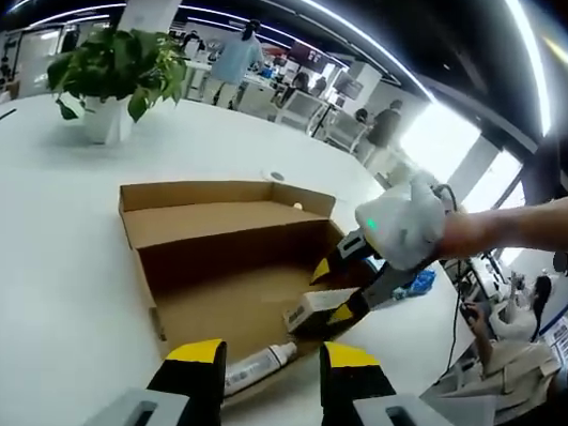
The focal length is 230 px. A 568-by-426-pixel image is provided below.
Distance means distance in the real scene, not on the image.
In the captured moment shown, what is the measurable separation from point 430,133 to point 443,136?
1.016 ft

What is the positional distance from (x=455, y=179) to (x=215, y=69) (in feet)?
14.023

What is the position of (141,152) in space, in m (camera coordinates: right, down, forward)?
(-0.322, -0.149, 0.431)

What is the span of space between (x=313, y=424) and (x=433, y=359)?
0.338 metres

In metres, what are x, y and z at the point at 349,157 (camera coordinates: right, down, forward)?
(0.365, -0.314, 1.207)

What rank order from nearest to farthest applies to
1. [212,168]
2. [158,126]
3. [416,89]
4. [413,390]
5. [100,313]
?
[100,313] → [413,390] → [212,168] → [158,126] → [416,89]

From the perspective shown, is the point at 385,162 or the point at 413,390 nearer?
the point at 413,390

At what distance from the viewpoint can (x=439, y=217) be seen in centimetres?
15.0

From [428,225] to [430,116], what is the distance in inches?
207.38

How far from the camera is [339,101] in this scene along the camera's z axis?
3.270 meters

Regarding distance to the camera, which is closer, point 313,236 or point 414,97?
point 313,236

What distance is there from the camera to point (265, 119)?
2.721m

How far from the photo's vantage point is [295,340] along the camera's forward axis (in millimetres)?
257

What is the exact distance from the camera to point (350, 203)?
0.693 m

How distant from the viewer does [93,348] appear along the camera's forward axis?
0.453 feet

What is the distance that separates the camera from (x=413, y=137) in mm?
4127

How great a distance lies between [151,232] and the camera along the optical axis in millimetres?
208

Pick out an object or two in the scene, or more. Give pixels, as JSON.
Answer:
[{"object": "white table", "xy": [28, 270]}]
